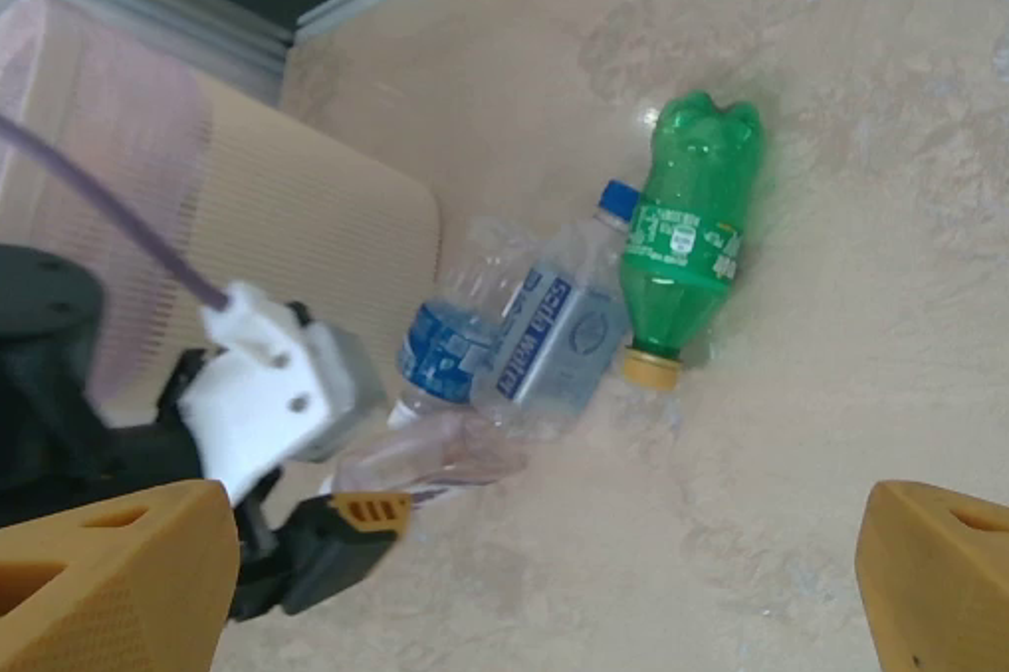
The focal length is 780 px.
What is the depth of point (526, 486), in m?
0.500
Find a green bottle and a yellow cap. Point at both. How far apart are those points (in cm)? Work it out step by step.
Green bottle: pixel (678, 260), depth ~ 39.9 cm
Yellow cap: pixel (649, 369), depth ~ 40.8 cm
Offset in the image plane ~ 5.9 cm
Depth offset = 40.8 - 39.9 = 0.9 cm
Distance = sqrt(offset in the image plane**2 + depth offset**2) = sqrt(5.9**2 + 0.9**2) = 6.0 cm
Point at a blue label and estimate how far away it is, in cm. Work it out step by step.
Position in the image: (441, 353)
Edges: (427, 390), (462, 313)
Size in pixels = sqrt((462 - 427)**2 + (390 - 313)**2) = 85 px
Actual size ~ 5.5 cm
Depth = focal length * actual size / size in pixels = 780 * 5.5 / 85 = 50.5 cm
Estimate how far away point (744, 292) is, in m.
0.432
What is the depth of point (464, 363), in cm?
50.0
